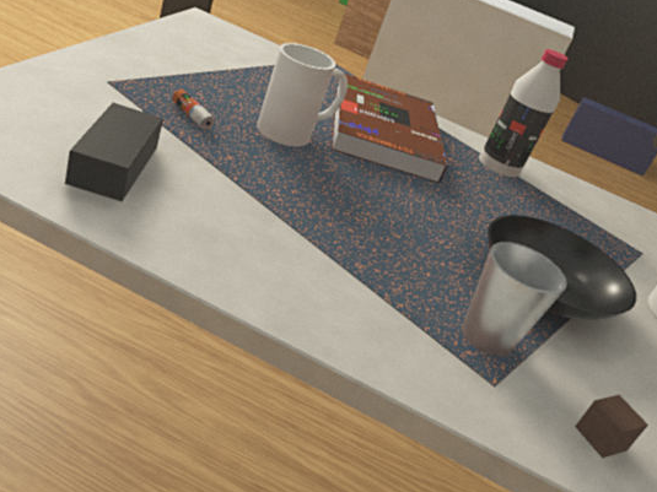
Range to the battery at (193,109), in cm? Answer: 80.6 cm
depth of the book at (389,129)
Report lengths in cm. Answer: 91.3 cm
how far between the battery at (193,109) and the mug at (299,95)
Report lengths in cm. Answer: 12.2 cm
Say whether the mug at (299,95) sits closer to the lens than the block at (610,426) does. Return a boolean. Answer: false
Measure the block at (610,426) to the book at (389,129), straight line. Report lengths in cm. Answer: 47.5 cm
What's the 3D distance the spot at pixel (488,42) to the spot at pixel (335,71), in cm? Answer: 125.6 cm
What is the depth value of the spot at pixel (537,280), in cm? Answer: 63.8 cm
